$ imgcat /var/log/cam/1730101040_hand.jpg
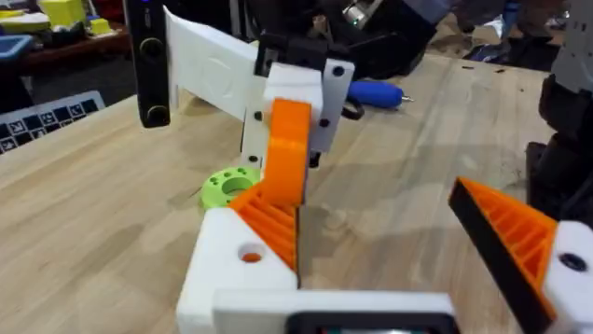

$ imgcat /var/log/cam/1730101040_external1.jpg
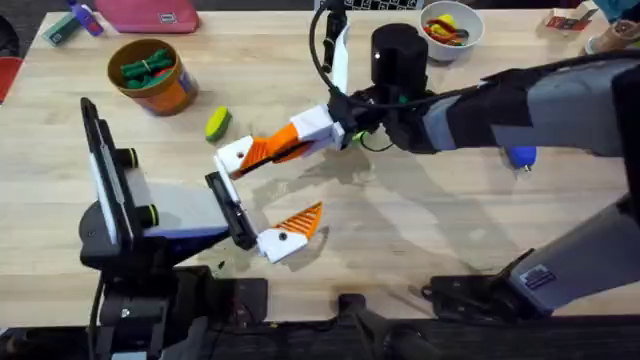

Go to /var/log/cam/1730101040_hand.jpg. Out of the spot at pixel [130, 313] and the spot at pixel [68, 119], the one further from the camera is the spot at pixel [68, 119].
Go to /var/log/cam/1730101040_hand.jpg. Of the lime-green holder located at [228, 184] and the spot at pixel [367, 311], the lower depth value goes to the spot at pixel [367, 311].
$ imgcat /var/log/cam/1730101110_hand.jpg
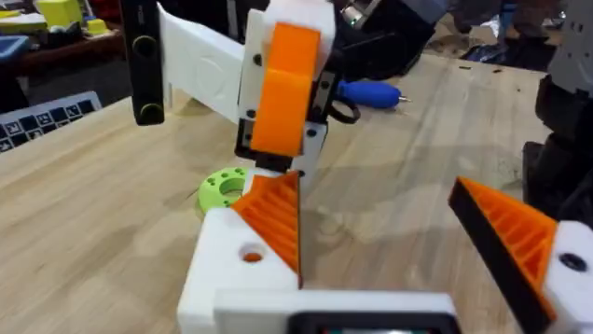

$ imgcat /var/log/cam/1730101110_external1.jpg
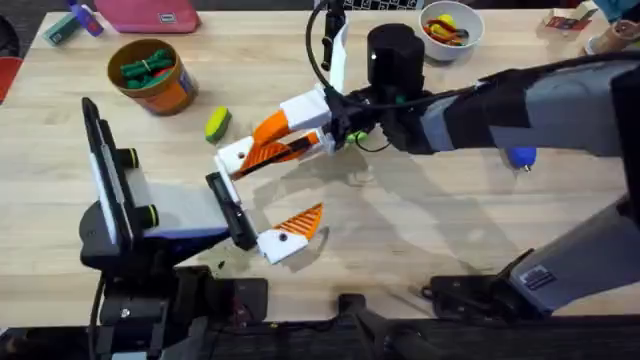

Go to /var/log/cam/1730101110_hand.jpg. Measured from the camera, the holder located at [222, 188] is 42.8 centimeters away.
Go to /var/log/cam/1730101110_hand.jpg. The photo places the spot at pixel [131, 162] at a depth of 49.7 centimeters.
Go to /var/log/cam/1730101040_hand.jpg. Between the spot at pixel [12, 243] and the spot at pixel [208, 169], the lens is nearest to the spot at pixel [12, 243].
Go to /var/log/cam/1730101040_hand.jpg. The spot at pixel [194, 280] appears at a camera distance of 11.6 centimeters.
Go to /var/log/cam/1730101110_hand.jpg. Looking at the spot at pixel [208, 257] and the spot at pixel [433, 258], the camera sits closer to the spot at pixel [208, 257].
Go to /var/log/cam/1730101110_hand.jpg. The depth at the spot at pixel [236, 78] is 25.0 centimeters.
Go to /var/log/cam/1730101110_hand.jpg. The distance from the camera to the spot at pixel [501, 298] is 32.2 centimeters.
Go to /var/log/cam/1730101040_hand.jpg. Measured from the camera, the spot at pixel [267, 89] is 18.5 centimeters away.
